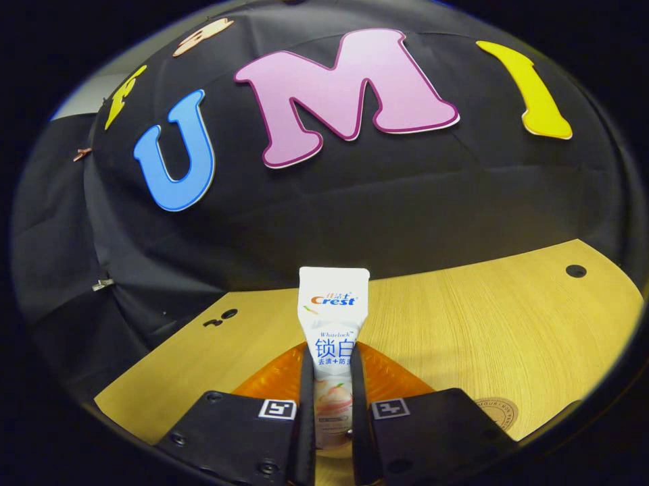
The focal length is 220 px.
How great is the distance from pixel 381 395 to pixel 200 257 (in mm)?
610

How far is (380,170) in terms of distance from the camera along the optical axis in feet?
1.141

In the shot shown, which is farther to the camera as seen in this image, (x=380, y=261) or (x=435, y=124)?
(x=380, y=261)

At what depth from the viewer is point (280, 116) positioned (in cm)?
32.3

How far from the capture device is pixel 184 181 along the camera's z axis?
41.7 centimetres

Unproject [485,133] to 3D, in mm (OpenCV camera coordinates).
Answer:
(280, -224, 254)

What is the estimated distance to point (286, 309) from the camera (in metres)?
0.470

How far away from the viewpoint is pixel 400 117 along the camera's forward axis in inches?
11.28

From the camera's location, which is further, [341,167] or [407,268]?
[407,268]

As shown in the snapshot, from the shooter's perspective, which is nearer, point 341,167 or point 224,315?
point 341,167

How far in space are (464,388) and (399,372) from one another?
17.1 centimetres

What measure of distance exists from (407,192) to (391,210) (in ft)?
0.167

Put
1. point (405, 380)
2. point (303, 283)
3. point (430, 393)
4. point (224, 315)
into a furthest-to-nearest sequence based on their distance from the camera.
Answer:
point (224, 315), point (303, 283), point (405, 380), point (430, 393)

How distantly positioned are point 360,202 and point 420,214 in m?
0.116

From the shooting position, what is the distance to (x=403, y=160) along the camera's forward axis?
0.329 metres

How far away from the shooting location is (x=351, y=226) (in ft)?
1.374

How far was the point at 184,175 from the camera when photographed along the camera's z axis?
41.6 centimetres

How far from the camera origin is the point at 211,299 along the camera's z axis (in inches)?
24.70

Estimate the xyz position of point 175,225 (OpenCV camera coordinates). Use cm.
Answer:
(-41.4, -5.7, 49.7)

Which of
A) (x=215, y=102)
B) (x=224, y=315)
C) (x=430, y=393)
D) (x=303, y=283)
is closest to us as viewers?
(x=430, y=393)

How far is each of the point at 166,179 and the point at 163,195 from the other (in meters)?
0.054

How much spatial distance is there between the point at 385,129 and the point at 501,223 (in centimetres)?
30.9

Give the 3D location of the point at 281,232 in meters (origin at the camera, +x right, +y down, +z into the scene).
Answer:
(-0.093, -0.026, 0.460)
